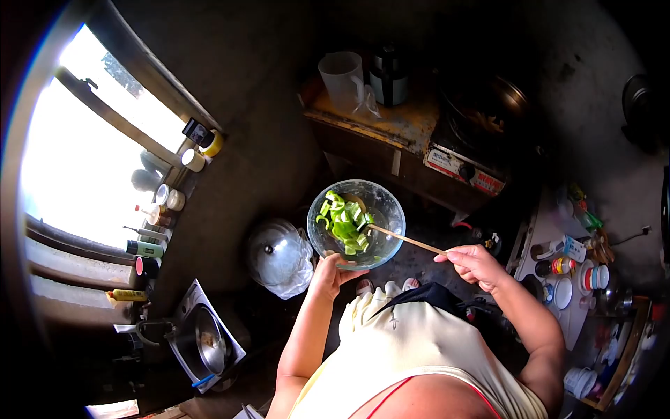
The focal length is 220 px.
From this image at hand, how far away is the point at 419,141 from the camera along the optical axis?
718 mm

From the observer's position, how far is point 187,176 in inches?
27.30

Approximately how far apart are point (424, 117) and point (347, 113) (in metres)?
0.30

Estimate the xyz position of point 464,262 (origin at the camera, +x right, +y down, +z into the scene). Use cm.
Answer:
(20.8, 8.7, 34.9)

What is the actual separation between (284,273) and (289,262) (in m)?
0.06

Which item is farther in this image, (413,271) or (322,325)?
(413,271)

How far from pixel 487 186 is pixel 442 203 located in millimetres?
449

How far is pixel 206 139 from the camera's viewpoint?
68.9cm

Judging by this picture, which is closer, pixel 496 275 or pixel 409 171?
pixel 496 275

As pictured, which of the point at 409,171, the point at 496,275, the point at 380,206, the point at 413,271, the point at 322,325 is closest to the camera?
the point at 496,275

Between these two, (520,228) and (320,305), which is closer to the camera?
(320,305)

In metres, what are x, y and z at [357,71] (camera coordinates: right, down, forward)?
(0.019, -0.470, 0.594)

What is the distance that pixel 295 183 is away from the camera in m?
1.56

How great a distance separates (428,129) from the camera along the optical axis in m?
0.73

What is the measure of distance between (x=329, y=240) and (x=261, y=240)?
694 millimetres

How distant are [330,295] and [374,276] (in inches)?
46.16

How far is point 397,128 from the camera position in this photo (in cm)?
74.1

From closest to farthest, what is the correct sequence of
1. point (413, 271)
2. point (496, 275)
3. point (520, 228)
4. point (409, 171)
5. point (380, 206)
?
point (496, 275) → point (380, 206) → point (409, 171) → point (520, 228) → point (413, 271)

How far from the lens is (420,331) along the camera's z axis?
29.6 cm

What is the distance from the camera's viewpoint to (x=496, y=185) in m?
0.56

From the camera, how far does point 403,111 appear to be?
0.75 m

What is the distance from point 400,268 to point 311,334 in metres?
1.09

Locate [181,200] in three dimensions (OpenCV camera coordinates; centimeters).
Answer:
(-70.5, -5.8, 67.4)
